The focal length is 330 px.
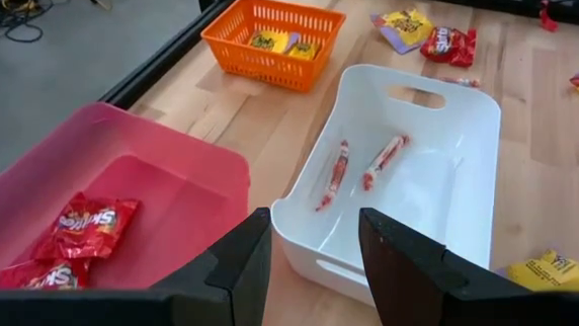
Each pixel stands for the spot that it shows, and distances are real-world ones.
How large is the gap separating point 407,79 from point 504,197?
14.8 cm

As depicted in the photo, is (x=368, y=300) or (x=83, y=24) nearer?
(x=368, y=300)

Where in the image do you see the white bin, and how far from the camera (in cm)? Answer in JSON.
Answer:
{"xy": [395, 75], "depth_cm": 30.8}

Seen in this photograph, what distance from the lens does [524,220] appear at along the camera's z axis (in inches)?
11.82

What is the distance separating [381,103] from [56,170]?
32.3 cm

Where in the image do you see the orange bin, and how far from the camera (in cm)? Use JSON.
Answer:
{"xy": [274, 39], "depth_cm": 45.1}

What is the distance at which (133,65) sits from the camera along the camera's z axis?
73.84 inches

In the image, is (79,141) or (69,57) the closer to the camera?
(79,141)

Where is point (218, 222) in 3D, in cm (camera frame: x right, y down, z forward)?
(-6.7, 5.6, 30.7)

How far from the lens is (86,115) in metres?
0.310

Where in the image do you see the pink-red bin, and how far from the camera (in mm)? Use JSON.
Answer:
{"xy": [112, 142], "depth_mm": 341}

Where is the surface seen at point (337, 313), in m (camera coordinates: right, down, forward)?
(0.038, 0.118, 0.256)

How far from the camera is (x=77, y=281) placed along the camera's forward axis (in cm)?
25.9

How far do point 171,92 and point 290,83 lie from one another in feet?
0.503

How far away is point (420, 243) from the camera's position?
78 millimetres

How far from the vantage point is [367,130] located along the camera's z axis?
0.362 m

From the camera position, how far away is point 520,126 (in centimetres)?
37.0

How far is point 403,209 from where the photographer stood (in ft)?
1.006

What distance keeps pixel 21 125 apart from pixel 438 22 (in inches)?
75.57

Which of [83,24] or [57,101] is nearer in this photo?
[57,101]
